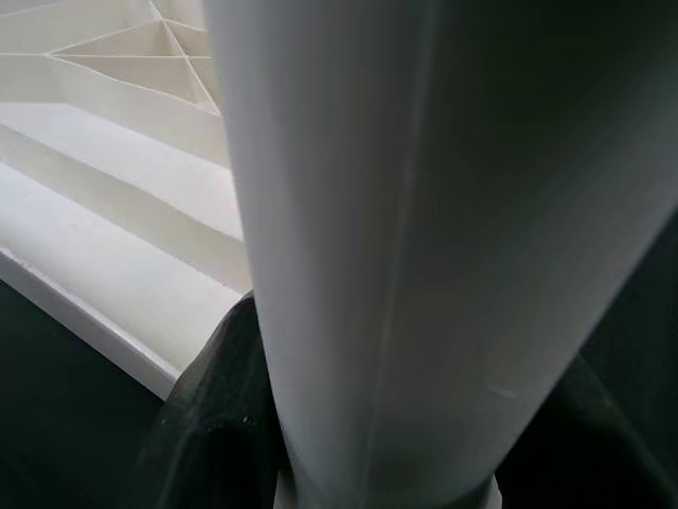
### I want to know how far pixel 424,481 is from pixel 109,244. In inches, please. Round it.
Looks like 6 inches.

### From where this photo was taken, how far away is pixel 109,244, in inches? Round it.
Depth: 7 inches.

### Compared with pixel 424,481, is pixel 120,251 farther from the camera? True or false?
True

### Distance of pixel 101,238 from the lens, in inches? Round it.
About 7 inches from the camera.

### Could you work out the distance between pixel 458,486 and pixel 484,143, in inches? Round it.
It's about 2 inches.

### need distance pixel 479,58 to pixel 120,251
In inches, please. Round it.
Approximately 7 inches.

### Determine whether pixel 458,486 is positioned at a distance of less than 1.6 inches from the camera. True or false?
False

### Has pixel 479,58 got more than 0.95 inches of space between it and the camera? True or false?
True

